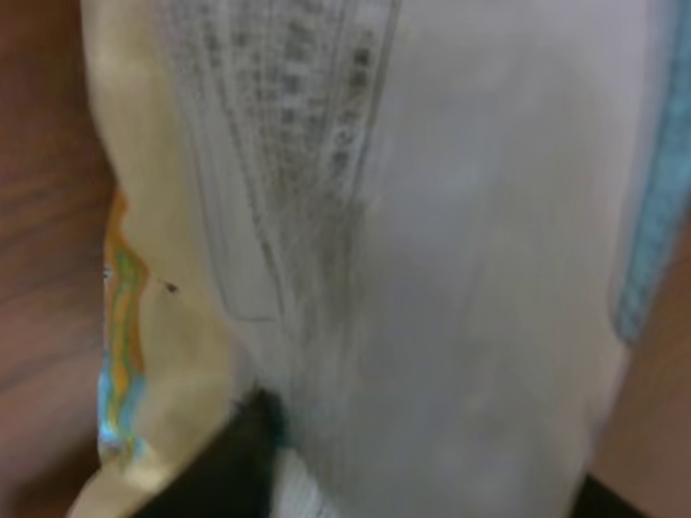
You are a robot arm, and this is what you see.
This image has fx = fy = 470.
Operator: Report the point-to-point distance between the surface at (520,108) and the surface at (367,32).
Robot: about 1.7 inches
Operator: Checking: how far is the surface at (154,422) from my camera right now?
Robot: about 4.2 inches
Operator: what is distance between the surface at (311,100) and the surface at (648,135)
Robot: about 3.8 inches
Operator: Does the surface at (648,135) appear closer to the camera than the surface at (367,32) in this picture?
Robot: no
